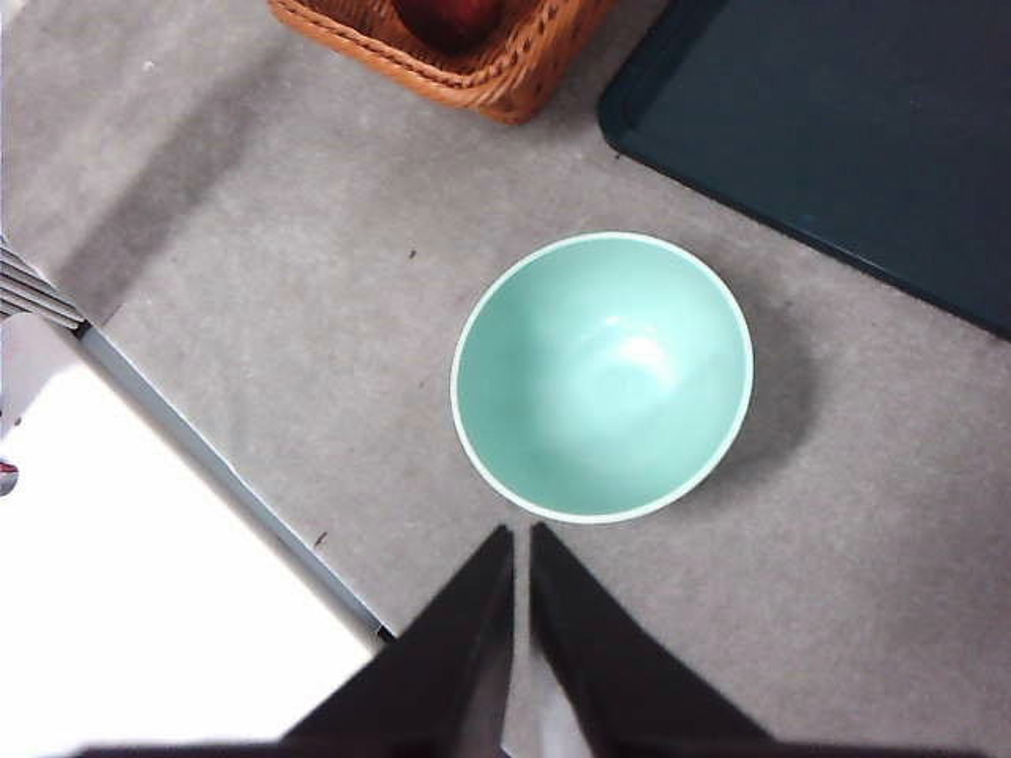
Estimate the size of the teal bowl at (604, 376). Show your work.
Actual span ≈ 12.2 cm
Opposite edges: (451, 378), (752, 378)
Span in pixels = 752 - 451 = 301 px
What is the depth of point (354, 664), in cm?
33.2
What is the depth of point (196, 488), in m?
0.40
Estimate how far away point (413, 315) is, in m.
0.38
